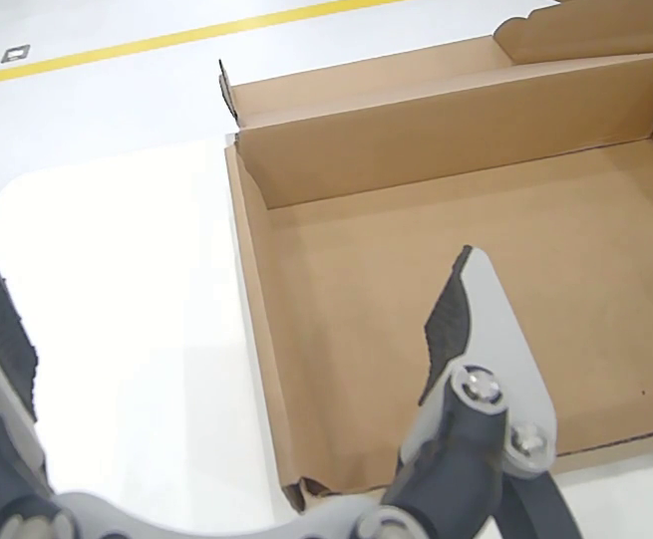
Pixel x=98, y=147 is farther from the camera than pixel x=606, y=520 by 42 inches.
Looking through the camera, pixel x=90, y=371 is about 11 inches away.
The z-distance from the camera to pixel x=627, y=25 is 15 inches.
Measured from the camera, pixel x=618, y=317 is 12 inches away.
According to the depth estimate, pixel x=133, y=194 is 15 inches from the camera.
